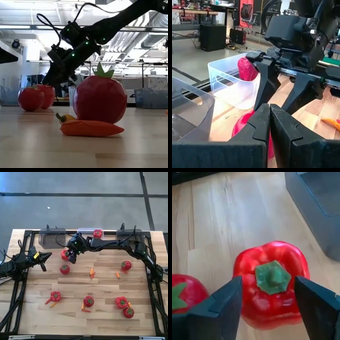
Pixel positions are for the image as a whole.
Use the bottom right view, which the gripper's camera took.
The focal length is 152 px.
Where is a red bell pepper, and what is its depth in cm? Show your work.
Position in the image: (271, 284)
Edge pixels: (265, 244), (281, 324)
Apparent size = √((281 − 265)² + (324 − 244)²) = 82 px
Actual size ≈ 6.4 cm
Distance = focal length × actual size / apparent size = 152 × 6.4 / 82 = 11.9 cm
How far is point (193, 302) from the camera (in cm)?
14.3
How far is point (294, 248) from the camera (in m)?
0.125
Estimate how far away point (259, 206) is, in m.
0.253
